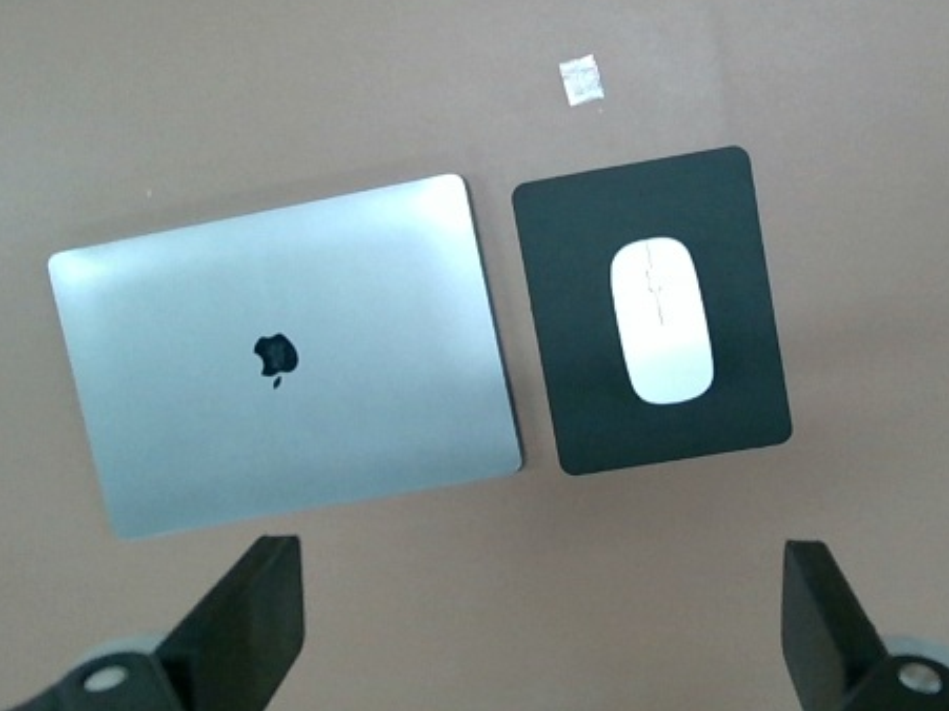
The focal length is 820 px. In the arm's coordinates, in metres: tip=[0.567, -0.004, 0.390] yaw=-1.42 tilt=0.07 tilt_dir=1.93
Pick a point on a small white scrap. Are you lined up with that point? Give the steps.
Small white scrap: at (579, 76)
Spot straight below the gripper: (618, 283)
Offset right in the picture ≈ -0.024 m
Offset up in the picture ≈ 0.139 m
Picture right, in the arm's axes = (cos(yaw), sin(yaw)) = (cos(-1.42), sin(-1.42)) = (0.150, -0.989)
Picture up, in the arm's axes = (-sin(yaw), cos(yaw)) = (0.989, 0.150)
Move = offset right × picture right + offset up × picture up = -0.024 × (0.150, -0.989) + 0.139 × (0.989, 0.150) = (0.134, 0.045) m
Goal = tip + move = (0.567, -0.004) + (0.134, 0.045) = (0.701, 0.041) m
Distance to move = √(0.134² + 0.045²) = 0.141 m
Lined up (within 0.02 m)? 0.141 ≥ 0.02, so no
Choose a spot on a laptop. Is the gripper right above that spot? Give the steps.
Laptop: at (337, 390)
Spot straight below the gripper: (618, 283)
Offset right in the picture ≈ -0.195 m
Offset up in the picture ≈ -0.072 m
Picture right, in the arm's axes = (cos(yaw), sin(yaw)) = (cos(-1.42), sin(-1.42)) = (0.150, -0.989)
Picture up, in the arm's axes = (-sin(yaw), cos(yaw)) = (0.989, 0.150)
Move = offset right × picture right + offset up × picture up = -0.195 × (0.150, -0.989) + (-0.072) × (0.989, 0.150) = (-0.100, 0.182) m
Goal = tip + move = (0.567, -0.004) + (-0.100, 0.182) = (0.467, 0.178) m
Distance to move = √((-0.100)² + 0.182²) = 0.208 m
Lined up (within 0.02 m)? 0.208 ≥ 0.02, so no
